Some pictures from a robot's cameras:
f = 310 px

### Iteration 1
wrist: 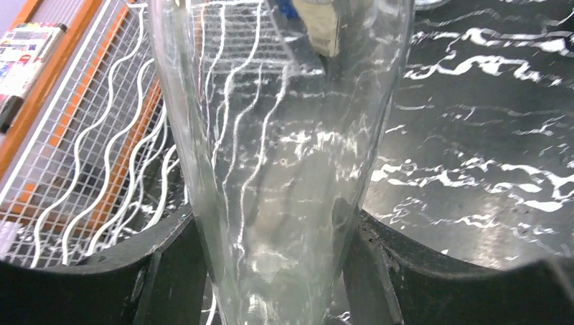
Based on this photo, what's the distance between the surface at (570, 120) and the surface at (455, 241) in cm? Roughly 16.2 cm.

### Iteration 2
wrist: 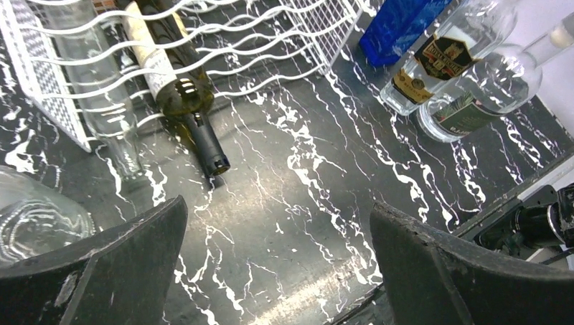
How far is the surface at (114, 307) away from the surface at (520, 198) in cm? Straight line: 63.2 cm.

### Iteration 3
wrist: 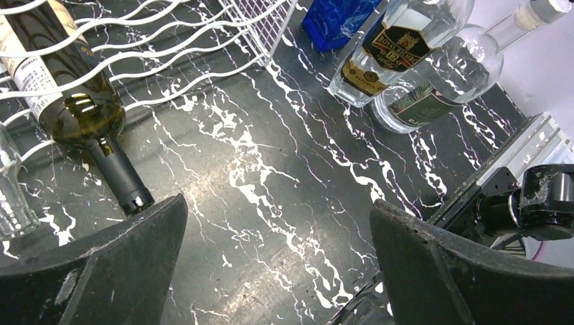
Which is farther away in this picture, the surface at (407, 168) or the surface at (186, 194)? The surface at (407, 168), it's more distant.
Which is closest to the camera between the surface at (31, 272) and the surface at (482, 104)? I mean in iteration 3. Going with the surface at (31, 272).
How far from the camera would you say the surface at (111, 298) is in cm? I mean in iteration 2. The depth is 8.4 cm.

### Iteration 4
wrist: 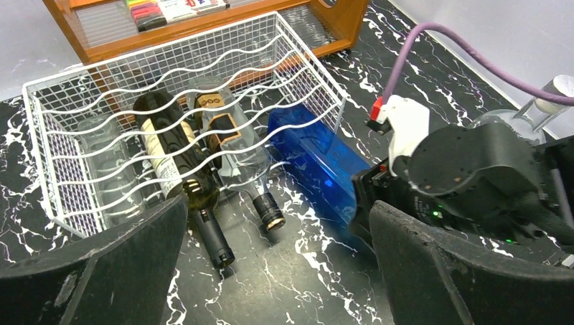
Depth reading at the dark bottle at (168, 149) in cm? It's about 43.1 cm away.

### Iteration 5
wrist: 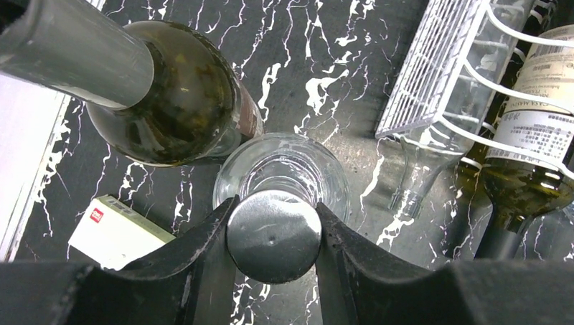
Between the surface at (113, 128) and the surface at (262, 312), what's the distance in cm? roughly 27.5 cm
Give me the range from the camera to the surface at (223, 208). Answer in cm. Looks like 12.3 cm.
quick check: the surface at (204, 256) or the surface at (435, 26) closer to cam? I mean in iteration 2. The surface at (204, 256).
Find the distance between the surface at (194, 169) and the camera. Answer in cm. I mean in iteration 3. 36.6 cm from the camera.
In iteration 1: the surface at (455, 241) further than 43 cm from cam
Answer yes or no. No.
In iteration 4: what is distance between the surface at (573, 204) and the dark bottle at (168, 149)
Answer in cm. Roughly 42.6 cm in a straight line.
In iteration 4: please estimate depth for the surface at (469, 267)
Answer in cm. Around 7.1 cm.
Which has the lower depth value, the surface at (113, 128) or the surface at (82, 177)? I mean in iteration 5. Looks like the surface at (113, 128).
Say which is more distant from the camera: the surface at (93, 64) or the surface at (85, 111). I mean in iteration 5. Looks like the surface at (85, 111).
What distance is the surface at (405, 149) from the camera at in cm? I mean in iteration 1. 34.3 cm, roughly.
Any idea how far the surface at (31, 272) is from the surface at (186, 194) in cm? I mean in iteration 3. It comes to 30.3 cm.
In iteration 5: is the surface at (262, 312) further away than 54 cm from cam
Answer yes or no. No.
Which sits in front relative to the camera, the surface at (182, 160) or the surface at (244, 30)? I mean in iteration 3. That's the surface at (182, 160).
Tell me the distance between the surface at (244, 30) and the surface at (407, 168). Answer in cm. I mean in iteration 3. Around 31.0 cm.
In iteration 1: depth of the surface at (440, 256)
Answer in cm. Looks like 8.2 cm.
